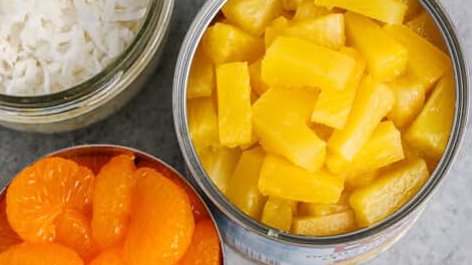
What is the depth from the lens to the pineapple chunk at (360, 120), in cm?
59.3
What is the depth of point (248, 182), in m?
0.61
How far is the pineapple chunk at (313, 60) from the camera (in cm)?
59.3
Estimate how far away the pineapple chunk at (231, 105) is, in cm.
60.0
